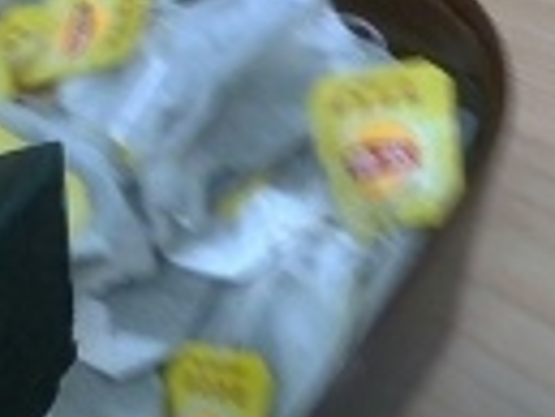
estimated 3D distance, the spot at pixel [428, 182] to the spot at pixel [19, 187]: 9 centimeters
camera depth of the spot at pixel [367, 264]: 17 centimeters
range to the spot at pixel [505, 393]: 19 centimeters
line length the spot at pixel [316, 27] to the spot at pixel [161, 367]: 7 centimeters
the spot at pixel [161, 367] camera depth: 17 centimeters
closer to viewer the spot at pixel [316, 27] vs the spot at pixel [19, 187]: the spot at pixel [19, 187]
viewer distance to the spot at pixel [428, 182]: 16 centimeters
